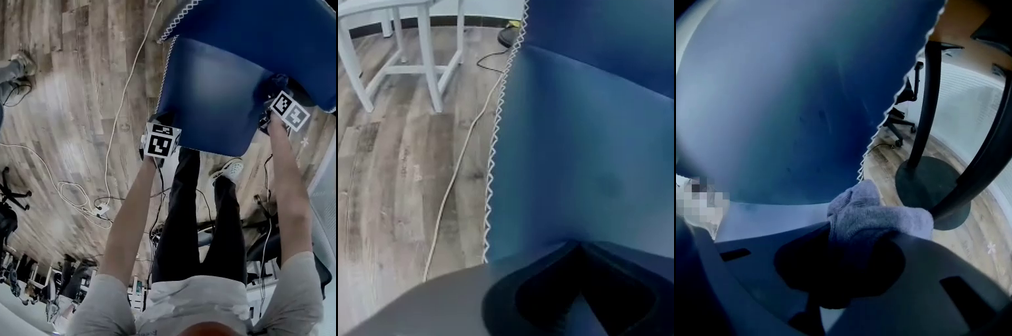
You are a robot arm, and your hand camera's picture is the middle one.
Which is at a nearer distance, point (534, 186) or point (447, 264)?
point (534, 186)

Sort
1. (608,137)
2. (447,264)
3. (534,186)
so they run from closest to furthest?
(534,186) < (608,137) < (447,264)

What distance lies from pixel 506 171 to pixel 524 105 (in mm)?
72

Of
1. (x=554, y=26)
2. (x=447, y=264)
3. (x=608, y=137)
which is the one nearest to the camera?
(x=608, y=137)

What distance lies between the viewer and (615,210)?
0.119m

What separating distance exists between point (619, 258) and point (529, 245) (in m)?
0.060

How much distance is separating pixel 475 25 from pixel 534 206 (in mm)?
1514

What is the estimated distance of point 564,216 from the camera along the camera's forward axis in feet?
0.373

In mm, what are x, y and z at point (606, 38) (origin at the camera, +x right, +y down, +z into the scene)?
(121, -183, 164)

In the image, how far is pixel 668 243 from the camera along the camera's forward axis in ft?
0.329

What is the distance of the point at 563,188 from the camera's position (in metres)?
0.123

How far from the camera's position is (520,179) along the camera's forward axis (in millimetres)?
124

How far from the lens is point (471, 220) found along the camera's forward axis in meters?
0.508

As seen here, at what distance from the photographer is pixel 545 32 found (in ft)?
0.610

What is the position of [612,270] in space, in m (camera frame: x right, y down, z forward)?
(0.048, 0.053, 0.064)

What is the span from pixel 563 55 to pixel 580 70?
1.46 inches

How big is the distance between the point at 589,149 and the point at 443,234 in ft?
1.572

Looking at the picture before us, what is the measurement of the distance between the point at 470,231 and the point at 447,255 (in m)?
0.091

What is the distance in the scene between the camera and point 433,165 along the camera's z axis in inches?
23.09

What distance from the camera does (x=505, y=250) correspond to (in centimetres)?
10.2

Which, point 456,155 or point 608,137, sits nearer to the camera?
point 608,137

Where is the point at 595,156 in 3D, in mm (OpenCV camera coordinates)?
(81, -11, 138)

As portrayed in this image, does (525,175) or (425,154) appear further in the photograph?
(425,154)
